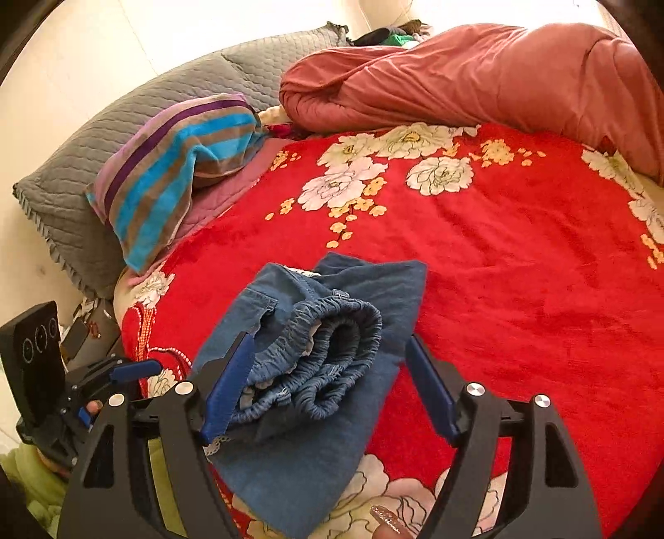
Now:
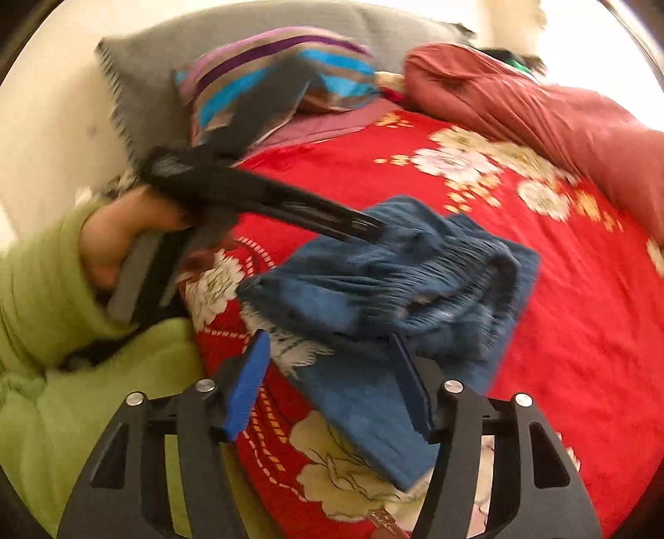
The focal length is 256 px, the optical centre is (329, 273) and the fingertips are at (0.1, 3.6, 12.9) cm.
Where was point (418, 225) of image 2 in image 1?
[270, 301]
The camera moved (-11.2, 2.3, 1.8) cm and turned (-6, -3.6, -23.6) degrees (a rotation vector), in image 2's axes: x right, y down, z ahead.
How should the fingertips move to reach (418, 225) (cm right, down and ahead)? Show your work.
Same point in image 1: (270, 301)
Lens distortion: small
Without the rotation = (270, 301) rotated by (6, 3.6, 23.6) degrees = (286, 252)
Shift in x = 286 - 418 = -132 px
Pixels from centre = 286 - 329 = -43 px
Depth = (focal length × move right - pixels from centre × move ahead) / shift = (256 × (-11.2) - (-43) × 1.8) / (-132) = (-2867.2 - (-77.4)) / (-132) = -2789.8 / (-132) = 21.1 cm
Right of the camera ≈ 7.8 cm
Down from the camera ≈ -4.2 cm
From the fingertips = (right, down, depth) - fingertips = (7.8, -4.2, 21.1) - (0.1, 3.6, 12.9) = (7.7, -7.8, 8.2) cm
Between the fingers? no
